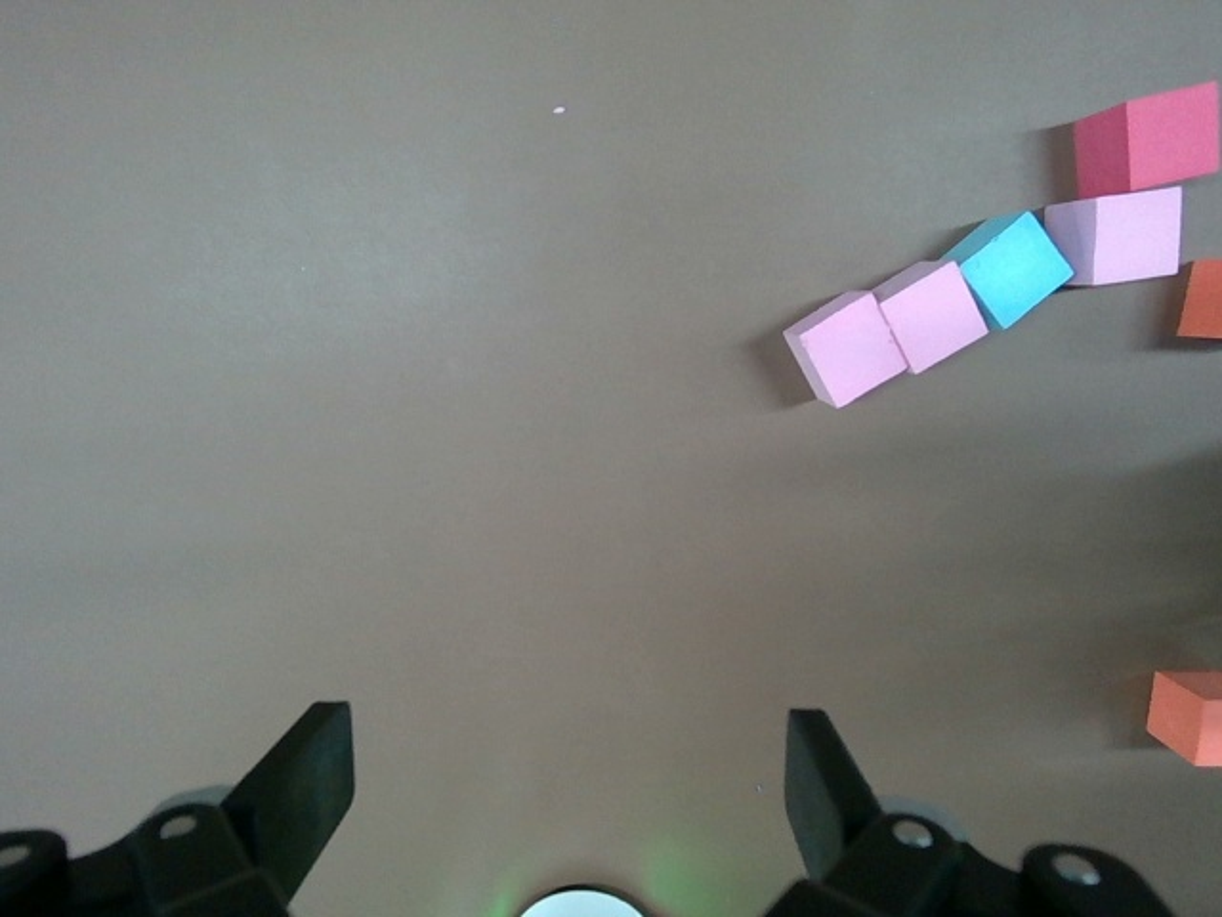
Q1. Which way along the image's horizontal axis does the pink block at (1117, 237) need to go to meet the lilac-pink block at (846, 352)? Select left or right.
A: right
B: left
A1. B

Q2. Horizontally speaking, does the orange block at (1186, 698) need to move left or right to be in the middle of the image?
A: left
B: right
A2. A

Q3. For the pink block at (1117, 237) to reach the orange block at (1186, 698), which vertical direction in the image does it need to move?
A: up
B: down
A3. B

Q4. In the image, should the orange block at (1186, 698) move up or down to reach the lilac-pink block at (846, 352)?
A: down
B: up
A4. B

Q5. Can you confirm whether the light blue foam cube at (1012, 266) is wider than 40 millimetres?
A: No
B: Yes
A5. B

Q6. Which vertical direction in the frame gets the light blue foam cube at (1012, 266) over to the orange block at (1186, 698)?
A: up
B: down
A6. B

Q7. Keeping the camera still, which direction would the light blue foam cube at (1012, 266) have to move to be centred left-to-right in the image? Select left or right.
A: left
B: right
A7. A

